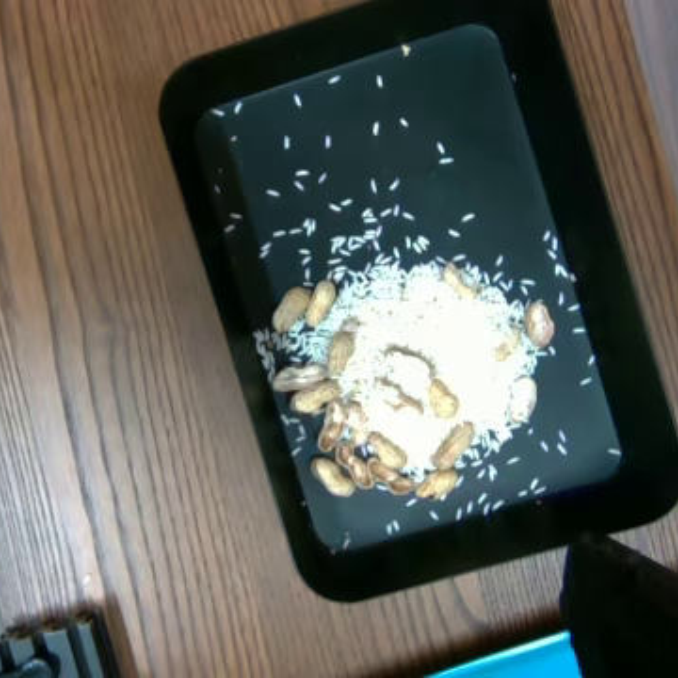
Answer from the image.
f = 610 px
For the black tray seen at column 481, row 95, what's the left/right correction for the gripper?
10.8 cm right.

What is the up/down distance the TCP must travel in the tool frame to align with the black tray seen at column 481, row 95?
4.8 cm up.

